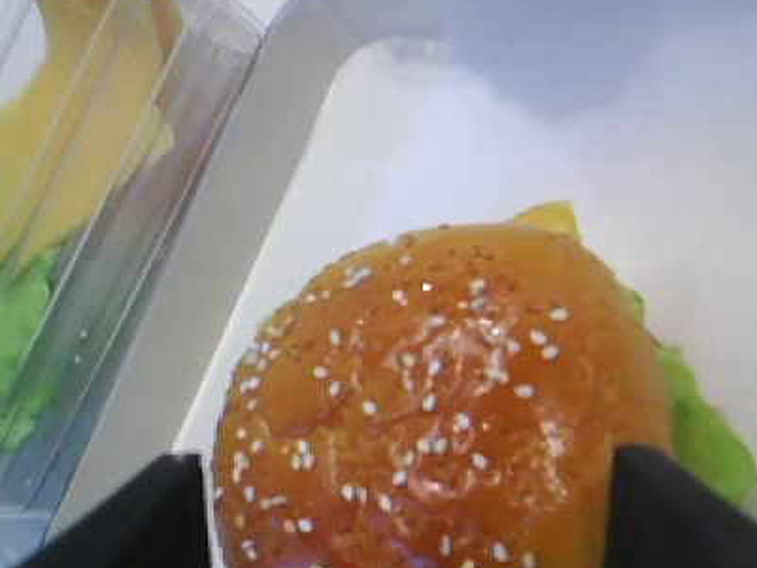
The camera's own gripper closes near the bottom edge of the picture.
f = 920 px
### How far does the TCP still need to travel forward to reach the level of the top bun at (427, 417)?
~0.024 m

